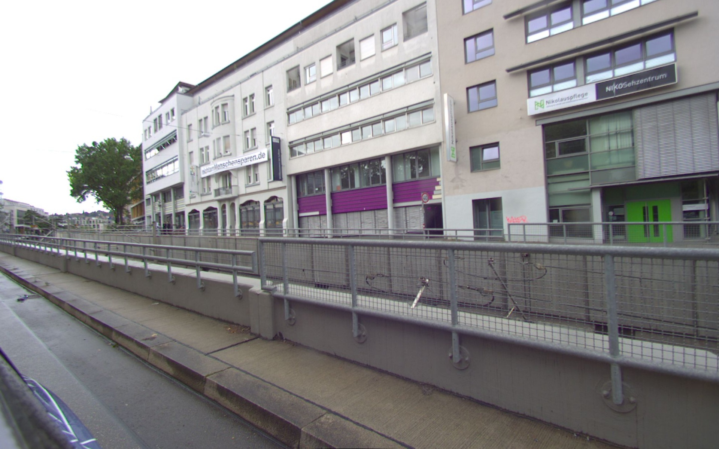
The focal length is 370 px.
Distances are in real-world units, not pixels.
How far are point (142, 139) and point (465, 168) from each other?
61944 mm

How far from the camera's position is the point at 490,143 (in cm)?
2239

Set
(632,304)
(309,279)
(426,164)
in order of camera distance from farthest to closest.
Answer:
(426,164)
(309,279)
(632,304)

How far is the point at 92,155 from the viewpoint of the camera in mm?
70323

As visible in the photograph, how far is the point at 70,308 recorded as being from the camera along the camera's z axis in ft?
21.0

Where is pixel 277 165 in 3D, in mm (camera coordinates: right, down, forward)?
(-7041, -5177, 34574)

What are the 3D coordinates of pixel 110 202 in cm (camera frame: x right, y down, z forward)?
(-4564, -369, 7001)

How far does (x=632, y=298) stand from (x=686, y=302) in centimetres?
92

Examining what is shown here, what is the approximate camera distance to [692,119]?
55.1 ft

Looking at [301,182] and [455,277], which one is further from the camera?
[301,182]

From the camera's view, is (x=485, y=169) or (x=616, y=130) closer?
(x=616, y=130)

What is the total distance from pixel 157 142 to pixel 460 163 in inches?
1860

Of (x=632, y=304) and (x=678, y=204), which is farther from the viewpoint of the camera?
(x=678, y=204)

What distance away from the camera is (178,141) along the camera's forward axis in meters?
47.9

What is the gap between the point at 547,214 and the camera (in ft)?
67.9

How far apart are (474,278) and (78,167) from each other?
285 ft

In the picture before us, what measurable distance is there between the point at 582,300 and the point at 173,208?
5271 cm

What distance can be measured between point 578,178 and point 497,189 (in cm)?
409

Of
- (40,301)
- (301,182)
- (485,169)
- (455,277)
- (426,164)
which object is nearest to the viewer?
(40,301)

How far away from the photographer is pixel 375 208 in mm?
28951

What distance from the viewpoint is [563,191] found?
66.8 ft

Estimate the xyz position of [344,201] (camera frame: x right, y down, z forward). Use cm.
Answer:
(-81, -180, 3103)

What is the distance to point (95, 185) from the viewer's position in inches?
2684
